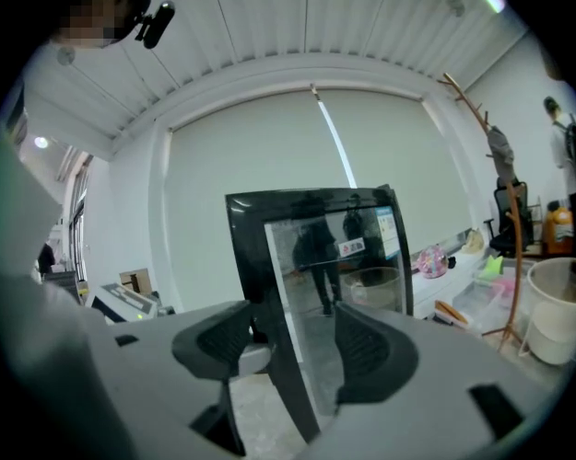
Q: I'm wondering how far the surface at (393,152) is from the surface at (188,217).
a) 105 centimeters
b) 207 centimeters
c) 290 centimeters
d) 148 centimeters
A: b)
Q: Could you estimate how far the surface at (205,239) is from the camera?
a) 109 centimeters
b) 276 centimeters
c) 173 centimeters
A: a)
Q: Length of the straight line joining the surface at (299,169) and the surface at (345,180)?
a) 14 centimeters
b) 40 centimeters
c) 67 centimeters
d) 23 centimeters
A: b)
